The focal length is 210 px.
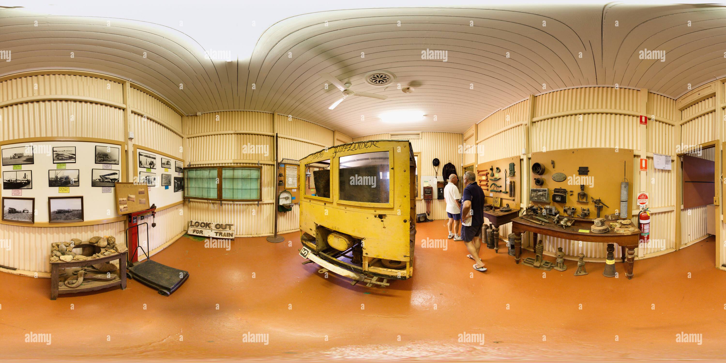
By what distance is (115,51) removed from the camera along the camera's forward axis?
356 centimetres

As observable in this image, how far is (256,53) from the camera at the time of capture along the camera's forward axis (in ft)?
12.4

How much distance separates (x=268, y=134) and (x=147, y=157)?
2.83 meters

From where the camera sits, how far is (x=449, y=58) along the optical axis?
3.79 metres

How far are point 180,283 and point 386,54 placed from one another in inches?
205

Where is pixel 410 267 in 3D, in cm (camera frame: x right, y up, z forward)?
(73, -132, 323)

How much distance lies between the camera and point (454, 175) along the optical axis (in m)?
6.36

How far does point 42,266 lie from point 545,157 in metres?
10.3

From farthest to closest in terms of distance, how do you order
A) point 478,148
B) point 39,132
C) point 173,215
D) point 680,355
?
point 478,148 → point 173,215 → point 39,132 → point 680,355

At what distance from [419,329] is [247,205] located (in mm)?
5966

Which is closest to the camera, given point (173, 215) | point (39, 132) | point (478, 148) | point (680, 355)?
point (680, 355)

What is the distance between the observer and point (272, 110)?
21.3 feet

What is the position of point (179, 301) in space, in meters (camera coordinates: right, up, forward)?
(-2.69, -1.76, 3.09)

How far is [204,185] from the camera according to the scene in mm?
6477

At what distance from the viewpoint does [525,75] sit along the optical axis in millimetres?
4254

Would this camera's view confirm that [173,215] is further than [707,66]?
Yes

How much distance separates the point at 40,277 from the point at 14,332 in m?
2.09

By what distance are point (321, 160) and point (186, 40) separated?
285 centimetres

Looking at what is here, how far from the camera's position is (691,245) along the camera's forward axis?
5.08 m

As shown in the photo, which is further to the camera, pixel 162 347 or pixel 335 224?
pixel 335 224

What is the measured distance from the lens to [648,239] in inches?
182

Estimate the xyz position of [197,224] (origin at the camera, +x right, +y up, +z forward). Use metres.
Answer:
(-5.06, -1.31, 6.45)

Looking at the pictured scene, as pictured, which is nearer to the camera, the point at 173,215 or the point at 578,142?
the point at 578,142
